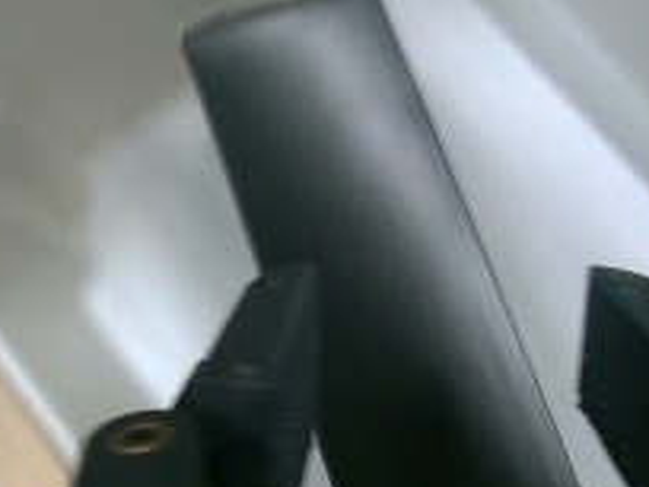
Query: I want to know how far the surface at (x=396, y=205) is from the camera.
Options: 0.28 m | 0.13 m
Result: 0.13 m
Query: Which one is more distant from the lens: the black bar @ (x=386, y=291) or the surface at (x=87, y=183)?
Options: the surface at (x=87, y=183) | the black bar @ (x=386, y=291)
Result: the surface at (x=87, y=183)
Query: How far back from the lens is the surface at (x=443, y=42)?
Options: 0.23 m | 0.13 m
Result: 0.23 m
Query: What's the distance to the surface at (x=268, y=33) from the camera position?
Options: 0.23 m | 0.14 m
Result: 0.14 m
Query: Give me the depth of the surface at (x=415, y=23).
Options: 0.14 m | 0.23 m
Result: 0.23 m
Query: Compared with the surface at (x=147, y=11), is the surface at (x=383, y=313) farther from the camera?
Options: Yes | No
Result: No
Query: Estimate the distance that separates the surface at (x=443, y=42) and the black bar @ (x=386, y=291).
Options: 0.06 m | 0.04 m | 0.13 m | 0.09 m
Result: 0.13 m
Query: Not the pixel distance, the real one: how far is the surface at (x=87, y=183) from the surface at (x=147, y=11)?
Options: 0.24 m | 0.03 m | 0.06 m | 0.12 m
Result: 0.06 m
